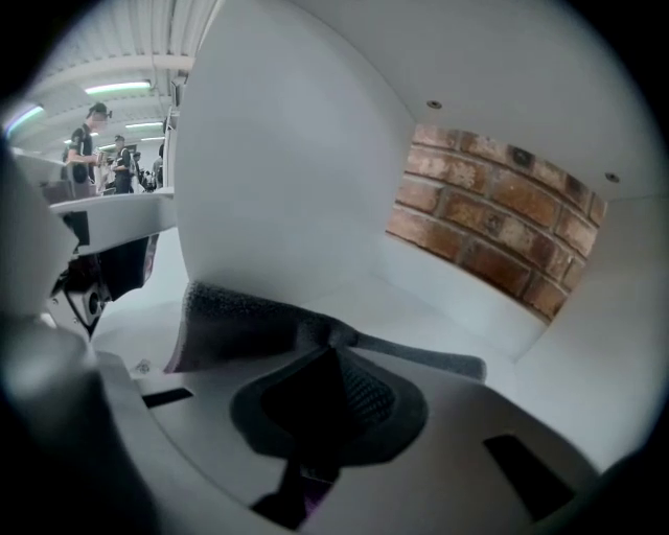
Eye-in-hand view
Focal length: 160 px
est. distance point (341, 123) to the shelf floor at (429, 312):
24.0 centimeters
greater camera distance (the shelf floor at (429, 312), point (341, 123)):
the shelf floor at (429, 312)
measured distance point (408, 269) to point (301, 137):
20.4 centimeters
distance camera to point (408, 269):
21.8 centimeters
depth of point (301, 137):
10.3 centimeters
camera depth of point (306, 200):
12.7 centimeters
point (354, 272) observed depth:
22.3 centimeters
